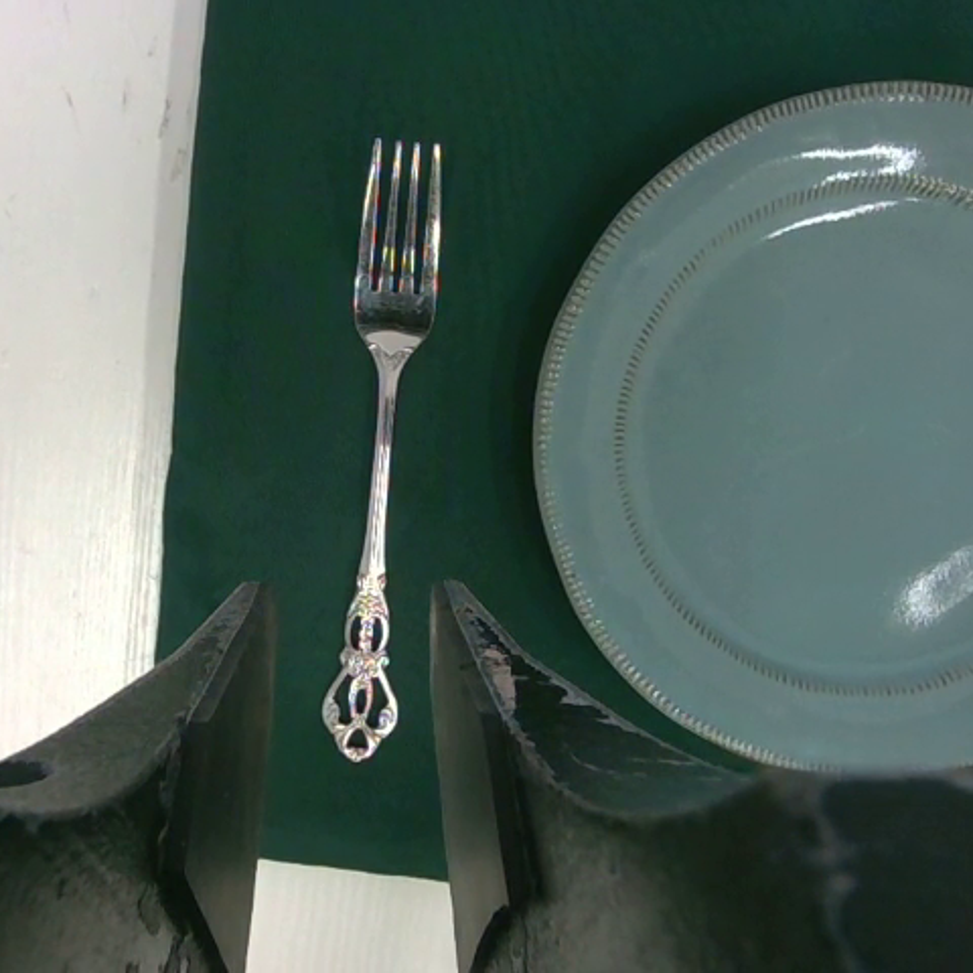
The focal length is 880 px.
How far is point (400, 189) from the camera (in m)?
0.290
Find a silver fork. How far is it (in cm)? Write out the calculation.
Pixel: (394, 294)
Edge pixels: (356, 761), (399, 244)
Span in pixels = sqrt((399 - 356)^2 + (761 - 244)^2) = 519 px
Actual span ≈ 17.7 cm
Depth = focal length * actual span / span in pixels = 880 * 17.7 / 519 = 30.0 cm
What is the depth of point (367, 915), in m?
0.315
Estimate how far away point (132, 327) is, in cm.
30.0
